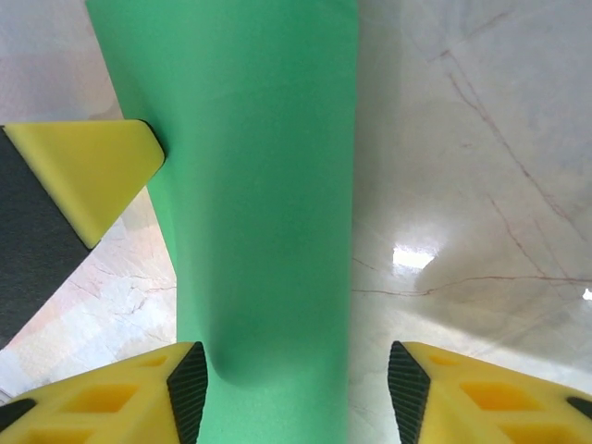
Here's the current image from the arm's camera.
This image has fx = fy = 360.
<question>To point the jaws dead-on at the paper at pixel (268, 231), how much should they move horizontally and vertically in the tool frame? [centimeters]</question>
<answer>Left: 0.7 centimeters, up: 3.0 centimeters.</answer>
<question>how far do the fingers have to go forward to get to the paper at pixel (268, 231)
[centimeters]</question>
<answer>1.4 centimeters.</answer>
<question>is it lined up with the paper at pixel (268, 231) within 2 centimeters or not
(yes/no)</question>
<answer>No.</answer>
